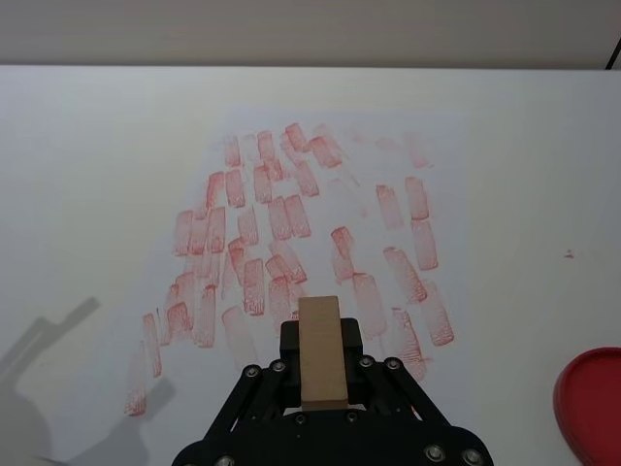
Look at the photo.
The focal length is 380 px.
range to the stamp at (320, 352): 150 millimeters.
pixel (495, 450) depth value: 173 millimeters.
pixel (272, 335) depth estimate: 218 millimeters.
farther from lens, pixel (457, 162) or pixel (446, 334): Pixel (457, 162).
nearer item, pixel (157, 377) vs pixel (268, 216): Pixel (157, 377).
